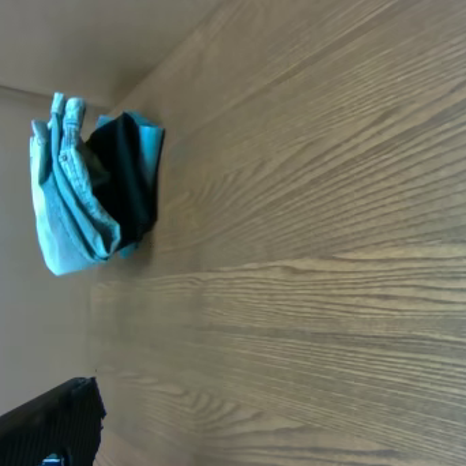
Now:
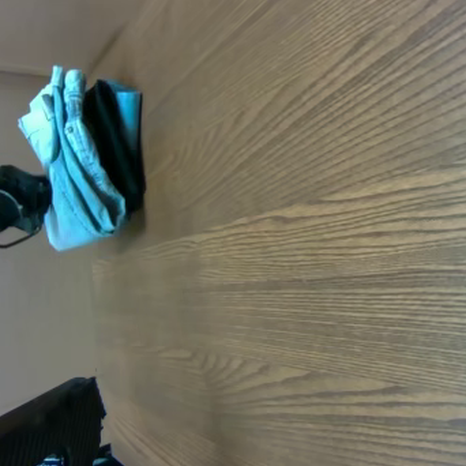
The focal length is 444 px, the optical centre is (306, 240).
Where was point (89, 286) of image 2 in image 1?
[85, 308]
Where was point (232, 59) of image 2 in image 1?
[259, 111]
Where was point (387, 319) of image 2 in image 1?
[388, 381]
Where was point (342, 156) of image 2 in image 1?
[358, 217]
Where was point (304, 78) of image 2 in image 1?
[328, 139]
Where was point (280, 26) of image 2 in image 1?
[309, 88]
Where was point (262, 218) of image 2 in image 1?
[272, 266]
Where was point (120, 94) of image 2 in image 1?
[143, 128]
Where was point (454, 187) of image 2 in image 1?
[464, 262]
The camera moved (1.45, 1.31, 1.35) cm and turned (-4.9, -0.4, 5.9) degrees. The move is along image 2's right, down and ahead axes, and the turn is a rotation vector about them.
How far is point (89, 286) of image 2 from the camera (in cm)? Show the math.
Match in image 1: (85, 308)
Lens distortion: small
Without the rotation = (85, 308) rotated by (4.9, 0.4, -5.9) degrees = (97, 291)
Shift in x = 97 - 89 = 8 px, too small to triangulate
Estimated depth ≈ 99.0 cm
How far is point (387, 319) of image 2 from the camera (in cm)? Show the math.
Match in image 1: (388, 381)
Lens distortion: small
Without the rotation = (388, 381) rotated by (4.9, 0.4, -5.9) degrees = (401, 331)
Shift in x = 401 - 387 = 14 px
Pixels from centre = 401 - 306 = 95 px
Depth = (focal length × move right - pixels from centre × move ahead) / shift = (444 × 1.45 - 95 × 1.35) / 14 = (643.8 - 128.25) / 14 = 515.55 / 14 = 36.8 cm
